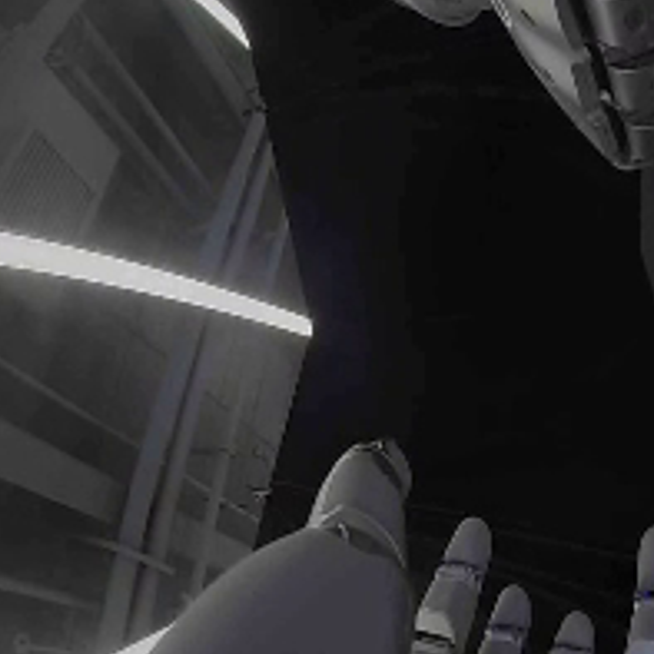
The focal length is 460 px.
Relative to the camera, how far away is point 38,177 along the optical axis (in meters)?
2.062

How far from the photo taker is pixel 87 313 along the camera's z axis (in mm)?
2124

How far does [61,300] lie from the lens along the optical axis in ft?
6.626

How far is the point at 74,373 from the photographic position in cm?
203.2

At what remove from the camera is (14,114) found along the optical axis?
1916 millimetres

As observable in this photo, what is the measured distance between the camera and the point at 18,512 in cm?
173.1

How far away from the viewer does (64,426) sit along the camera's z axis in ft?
6.427

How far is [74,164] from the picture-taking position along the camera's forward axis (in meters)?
2.252

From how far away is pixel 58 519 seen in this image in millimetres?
1871
